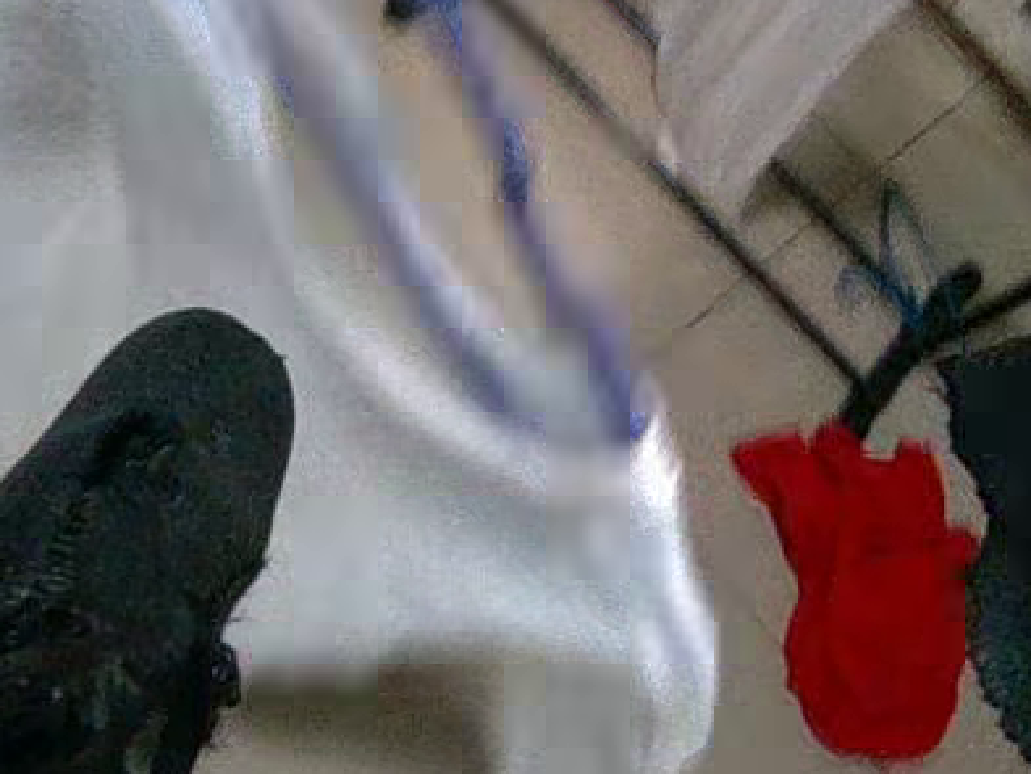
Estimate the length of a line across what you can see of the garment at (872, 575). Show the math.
True size ≈ 31.9 cm
Opposite edges: (834, 425), (918, 755)
Size in pixels = √((918 − 834)² + (755 − 425)²) = 341 px
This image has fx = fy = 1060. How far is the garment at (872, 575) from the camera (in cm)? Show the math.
Depth = focal length × true size / size in pixels = 1060 × 31.9 / 341 = 99.2 cm
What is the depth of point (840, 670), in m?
0.984
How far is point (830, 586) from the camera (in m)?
1.005
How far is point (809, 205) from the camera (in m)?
1.274
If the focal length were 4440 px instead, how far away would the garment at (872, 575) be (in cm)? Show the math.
Depth = focal length × true size / size in pixels = 4440 × 31.9 / 341 = 415.4 cm
